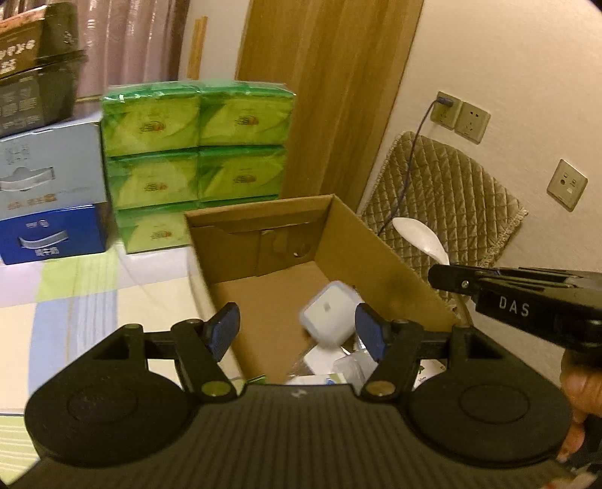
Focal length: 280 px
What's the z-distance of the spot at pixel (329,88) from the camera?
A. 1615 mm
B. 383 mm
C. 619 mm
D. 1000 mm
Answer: C. 619 mm
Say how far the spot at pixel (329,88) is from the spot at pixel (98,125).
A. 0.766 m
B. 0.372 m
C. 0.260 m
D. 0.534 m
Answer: D. 0.534 m
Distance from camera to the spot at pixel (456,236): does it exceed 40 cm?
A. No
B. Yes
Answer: B. Yes
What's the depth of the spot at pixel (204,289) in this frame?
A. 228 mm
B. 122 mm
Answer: A. 228 mm
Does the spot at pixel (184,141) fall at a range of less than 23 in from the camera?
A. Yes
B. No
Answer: A. Yes
